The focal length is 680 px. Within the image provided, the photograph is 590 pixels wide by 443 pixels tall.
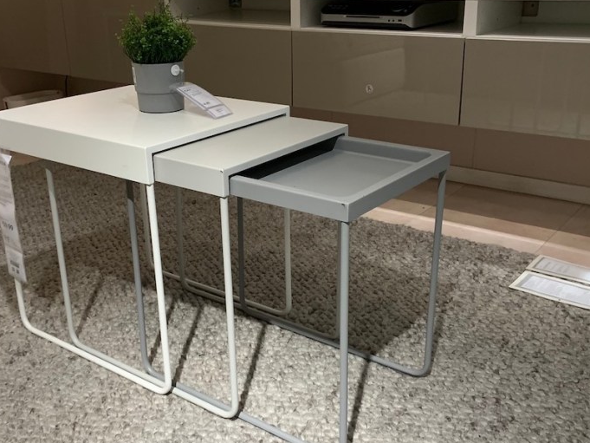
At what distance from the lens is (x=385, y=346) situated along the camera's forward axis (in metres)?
1.67

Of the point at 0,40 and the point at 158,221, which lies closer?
the point at 158,221

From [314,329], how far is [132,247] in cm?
51

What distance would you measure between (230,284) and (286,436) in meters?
0.33

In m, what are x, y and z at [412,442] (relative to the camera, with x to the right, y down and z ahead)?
(0.23, 0.43, 1.35)

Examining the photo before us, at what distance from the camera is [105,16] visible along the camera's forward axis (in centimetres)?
308

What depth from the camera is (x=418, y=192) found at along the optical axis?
2.75m

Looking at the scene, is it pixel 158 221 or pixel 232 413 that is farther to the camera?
pixel 158 221

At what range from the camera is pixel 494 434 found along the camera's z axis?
1.38 meters

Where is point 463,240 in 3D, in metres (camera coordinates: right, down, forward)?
(0.54, 0.06, 2.24)

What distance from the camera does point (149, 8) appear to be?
2861mm

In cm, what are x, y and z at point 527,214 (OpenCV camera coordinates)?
(83, -3, 250)

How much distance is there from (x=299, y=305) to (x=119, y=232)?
2.65ft

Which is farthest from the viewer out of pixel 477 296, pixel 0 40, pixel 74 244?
pixel 0 40

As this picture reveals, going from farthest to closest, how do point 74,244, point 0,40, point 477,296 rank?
point 0,40
point 74,244
point 477,296

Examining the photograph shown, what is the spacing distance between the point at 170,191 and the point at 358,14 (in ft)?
3.30

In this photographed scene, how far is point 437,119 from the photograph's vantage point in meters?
2.36

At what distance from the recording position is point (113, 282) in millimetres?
1999

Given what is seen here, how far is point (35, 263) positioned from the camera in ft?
7.00

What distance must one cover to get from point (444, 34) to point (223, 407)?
1456 mm

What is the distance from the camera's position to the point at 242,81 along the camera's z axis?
277cm

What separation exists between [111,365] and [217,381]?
26 centimetres

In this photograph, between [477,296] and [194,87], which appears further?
[477,296]
